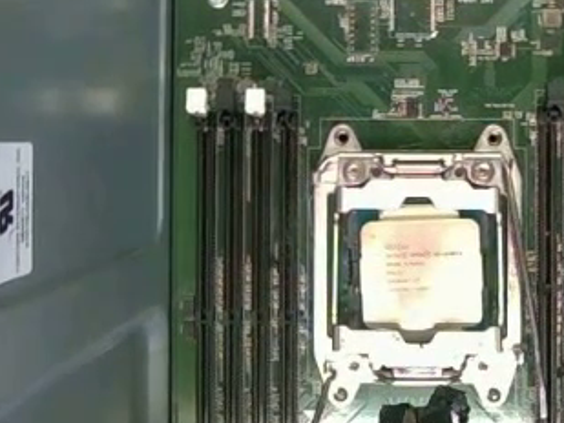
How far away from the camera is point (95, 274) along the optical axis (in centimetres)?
21.7

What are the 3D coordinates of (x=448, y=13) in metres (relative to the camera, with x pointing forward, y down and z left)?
(0.257, -0.073, -0.061)

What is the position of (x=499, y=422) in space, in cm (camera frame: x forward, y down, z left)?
(26.6, 7.7, -8.0)

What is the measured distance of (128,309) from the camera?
0.247 metres

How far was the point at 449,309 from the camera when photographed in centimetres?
25.6

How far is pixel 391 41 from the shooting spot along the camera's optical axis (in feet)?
0.856

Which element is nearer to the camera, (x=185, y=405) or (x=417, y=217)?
(x=417, y=217)

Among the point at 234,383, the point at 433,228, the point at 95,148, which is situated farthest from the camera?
the point at 234,383

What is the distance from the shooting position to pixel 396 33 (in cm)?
26.0

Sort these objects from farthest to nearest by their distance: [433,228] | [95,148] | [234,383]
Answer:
[234,383] > [433,228] > [95,148]

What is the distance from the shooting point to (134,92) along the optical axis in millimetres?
241

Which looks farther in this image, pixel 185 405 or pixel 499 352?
pixel 185 405

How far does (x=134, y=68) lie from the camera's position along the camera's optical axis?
240 millimetres

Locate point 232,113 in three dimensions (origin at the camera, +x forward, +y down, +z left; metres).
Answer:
(0.259, -0.035, 0.017)

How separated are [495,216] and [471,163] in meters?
0.021

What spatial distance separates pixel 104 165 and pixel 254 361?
9.7 centimetres

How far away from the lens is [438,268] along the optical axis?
25.6 centimetres

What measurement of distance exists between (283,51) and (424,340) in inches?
4.58

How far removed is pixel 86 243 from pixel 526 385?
16.3 cm

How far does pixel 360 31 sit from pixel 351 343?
113 mm

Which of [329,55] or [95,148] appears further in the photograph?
[329,55]

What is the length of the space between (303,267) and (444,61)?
0.302 feet

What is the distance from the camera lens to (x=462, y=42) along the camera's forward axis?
25.7 centimetres
